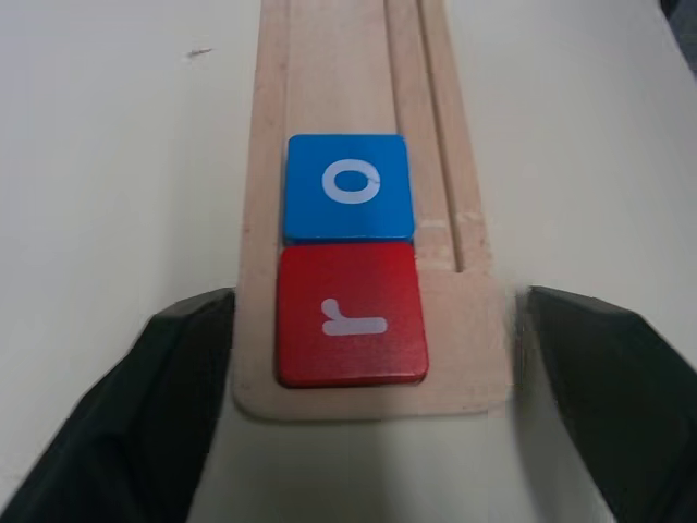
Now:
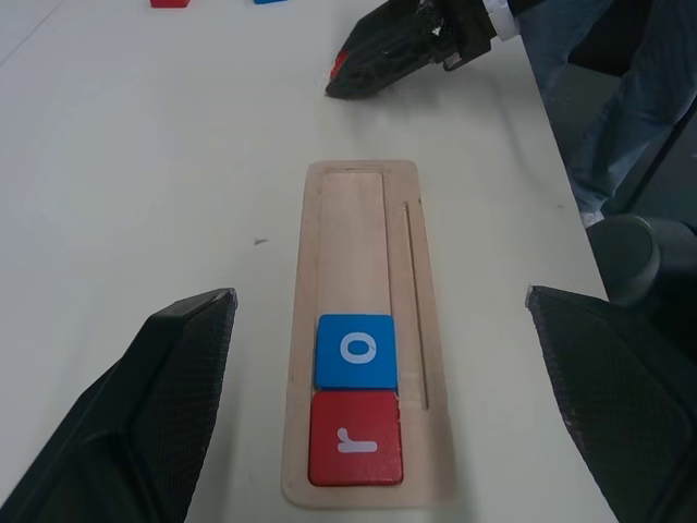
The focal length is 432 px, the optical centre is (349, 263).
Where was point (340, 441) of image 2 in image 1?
[326, 319]
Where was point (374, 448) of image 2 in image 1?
[381, 327]
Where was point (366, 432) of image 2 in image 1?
[368, 303]
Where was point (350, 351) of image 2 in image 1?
[338, 186]
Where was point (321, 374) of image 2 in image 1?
[293, 220]
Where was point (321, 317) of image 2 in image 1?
[292, 139]
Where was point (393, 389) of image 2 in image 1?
[408, 241]
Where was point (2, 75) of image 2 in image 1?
out of view
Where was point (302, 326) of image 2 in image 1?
[262, 155]
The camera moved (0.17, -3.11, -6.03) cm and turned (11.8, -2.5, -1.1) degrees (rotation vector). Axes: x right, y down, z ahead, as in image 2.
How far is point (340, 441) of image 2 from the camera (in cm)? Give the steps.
In image 1: (326, 319)
Lens distortion: small
Corrected for the turn = (326, 319) rotated by (-11.8, 2.5, 1.1) degrees = (342, 413)
Shift in y = 413 − 441 = -28 px
Pixels from centre = 413 − 263 = 150 px
Depth = (focal length × move down − pixels from centre × move ahead) ÷ shift = (432 × (-3.11) − 150 × (-6.03)) ÷ (-28) = (-1343.52 − (-904.5)) ÷ (-28) = -439.02 ÷ (-28) = 15.7 cm
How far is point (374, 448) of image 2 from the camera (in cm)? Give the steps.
In image 1: (381, 327)
Lens distortion: small
Corrected for the turn = (381, 327) rotated by (-11.8, 2.5, 1.1) degrees = (400, 424)
Shift in x = 400 − 374 = 26 px
Pixels from centre = 400 − 349 = 51 px
Depth = (focal length × move right − pixels from centre × move ahead) ÷ shift = (432 × 0.17 − 51 × (-6.03)) ÷ 26 = (73.44 − (-307.53)) ÷ 26 = 380.97 ÷ 26 = 14.7 cm
